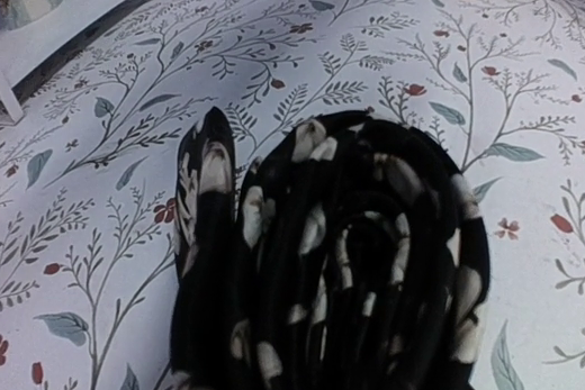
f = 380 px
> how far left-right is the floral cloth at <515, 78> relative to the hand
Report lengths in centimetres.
Should be 11.4 cm to the right.
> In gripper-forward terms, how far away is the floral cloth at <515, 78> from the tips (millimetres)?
About 155 mm.
